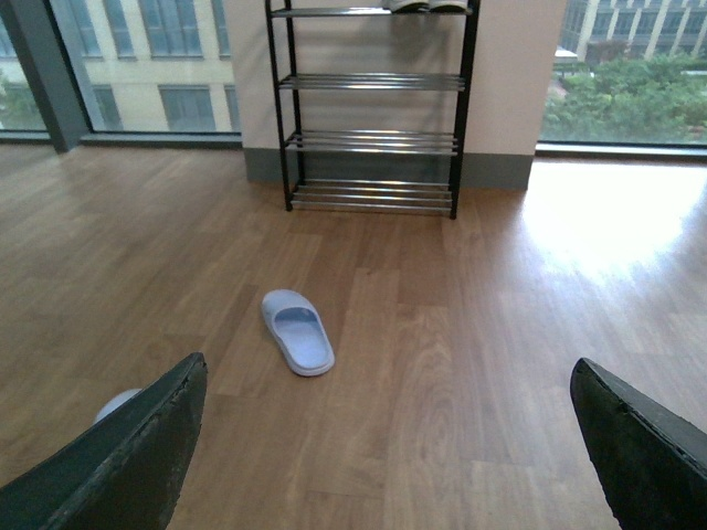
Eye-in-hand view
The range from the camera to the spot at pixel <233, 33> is 130.7cm.
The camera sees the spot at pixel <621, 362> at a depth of 80.9cm.
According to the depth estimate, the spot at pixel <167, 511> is 8.3cm from the camera.
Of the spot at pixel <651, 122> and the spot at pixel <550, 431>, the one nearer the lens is the spot at pixel <550, 431>.
